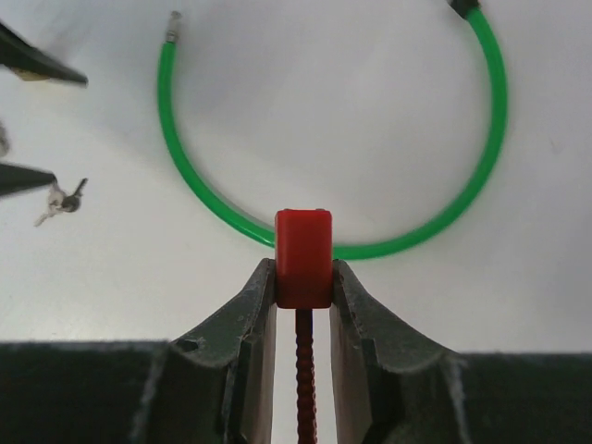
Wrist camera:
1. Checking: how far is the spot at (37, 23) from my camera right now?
Somewhere near 39.3 cm.
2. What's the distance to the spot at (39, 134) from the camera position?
The depth is 36.9 cm.
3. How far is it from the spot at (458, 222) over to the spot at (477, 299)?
About 6.2 cm apart.
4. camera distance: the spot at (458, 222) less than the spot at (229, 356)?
No
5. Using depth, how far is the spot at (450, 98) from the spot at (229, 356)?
Approximately 33.3 cm.
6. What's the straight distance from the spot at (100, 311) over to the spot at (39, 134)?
I'd say 17.4 cm.
